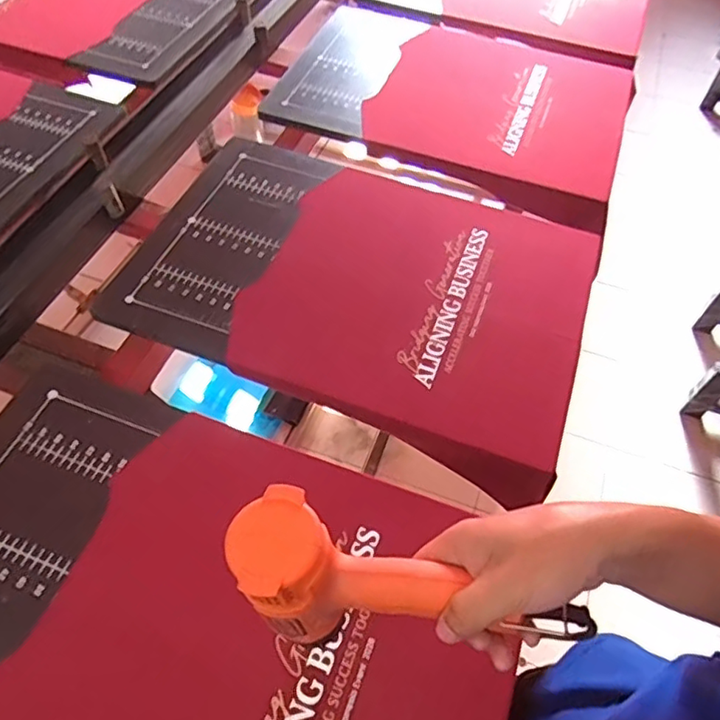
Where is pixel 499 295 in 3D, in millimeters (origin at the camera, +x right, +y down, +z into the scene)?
(190, -88, 794)

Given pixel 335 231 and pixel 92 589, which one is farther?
pixel 335 231

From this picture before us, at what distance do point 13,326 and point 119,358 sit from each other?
0.434ft

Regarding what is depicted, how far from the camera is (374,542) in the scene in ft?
1.95

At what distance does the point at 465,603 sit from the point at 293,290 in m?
0.52

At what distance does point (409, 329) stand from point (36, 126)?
0.73 meters

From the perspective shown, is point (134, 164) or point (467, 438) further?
point (134, 164)

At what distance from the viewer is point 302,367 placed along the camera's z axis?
2.331ft

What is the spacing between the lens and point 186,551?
576 millimetres

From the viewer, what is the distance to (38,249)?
2.571 ft

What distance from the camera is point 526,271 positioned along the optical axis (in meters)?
0.83

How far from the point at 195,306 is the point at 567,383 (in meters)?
0.48

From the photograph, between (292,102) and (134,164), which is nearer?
(134,164)

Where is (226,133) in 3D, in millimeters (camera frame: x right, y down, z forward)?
(-561, -950, 2439)

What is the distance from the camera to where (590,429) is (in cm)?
174.0

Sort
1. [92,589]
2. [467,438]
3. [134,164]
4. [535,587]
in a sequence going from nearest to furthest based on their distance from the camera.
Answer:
[535,587] → [92,589] → [467,438] → [134,164]

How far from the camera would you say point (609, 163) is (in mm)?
990

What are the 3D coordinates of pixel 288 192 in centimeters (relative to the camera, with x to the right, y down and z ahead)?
(-11.1, -25.7, 89.7)

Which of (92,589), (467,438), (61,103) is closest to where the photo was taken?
(92,589)

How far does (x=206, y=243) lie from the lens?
0.83m

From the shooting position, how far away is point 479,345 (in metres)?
0.75

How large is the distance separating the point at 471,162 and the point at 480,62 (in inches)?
10.48

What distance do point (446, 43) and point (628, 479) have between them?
128.3 cm
